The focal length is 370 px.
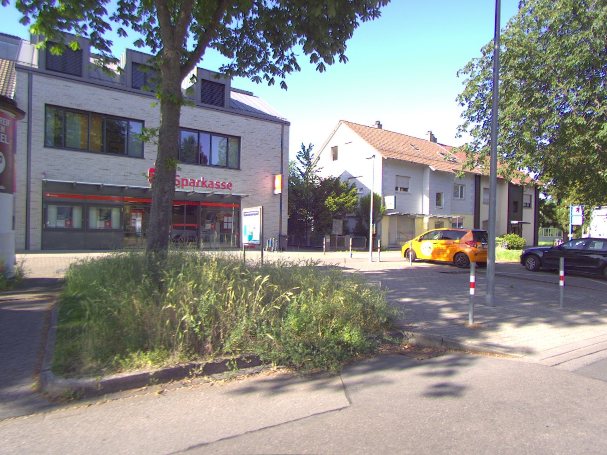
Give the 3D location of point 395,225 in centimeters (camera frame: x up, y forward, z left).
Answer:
(19, 2929, -712)

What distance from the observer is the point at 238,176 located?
69.4 feet

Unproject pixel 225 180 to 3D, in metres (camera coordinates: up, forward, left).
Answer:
(2.37, 19.52, 4.09)

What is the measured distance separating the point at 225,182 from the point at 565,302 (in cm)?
1526

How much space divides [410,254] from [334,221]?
8.94m

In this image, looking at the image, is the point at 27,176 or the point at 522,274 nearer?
the point at 522,274

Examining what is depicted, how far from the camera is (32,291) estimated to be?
7.46 m

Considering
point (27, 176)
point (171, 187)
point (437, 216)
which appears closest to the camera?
point (171, 187)

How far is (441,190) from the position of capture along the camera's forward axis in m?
31.3

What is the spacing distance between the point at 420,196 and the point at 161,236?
27065 mm

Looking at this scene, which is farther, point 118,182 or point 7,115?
point 118,182

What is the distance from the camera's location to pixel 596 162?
20.4 m

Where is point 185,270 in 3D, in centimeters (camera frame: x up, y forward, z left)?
(-56, 506, 162)

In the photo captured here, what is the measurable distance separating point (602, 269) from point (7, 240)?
17.8m

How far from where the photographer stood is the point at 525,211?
40826 millimetres

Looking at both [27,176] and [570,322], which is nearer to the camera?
[570,322]

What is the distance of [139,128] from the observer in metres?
6.12

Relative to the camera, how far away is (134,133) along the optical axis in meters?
6.09

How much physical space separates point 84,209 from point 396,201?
69.5 ft

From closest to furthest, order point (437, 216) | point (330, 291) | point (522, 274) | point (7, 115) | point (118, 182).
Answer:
point (330, 291) < point (7, 115) < point (522, 274) < point (118, 182) < point (437, 216)

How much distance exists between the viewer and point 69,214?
1642cm

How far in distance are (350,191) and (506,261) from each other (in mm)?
10569

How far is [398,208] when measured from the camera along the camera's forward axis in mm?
29161
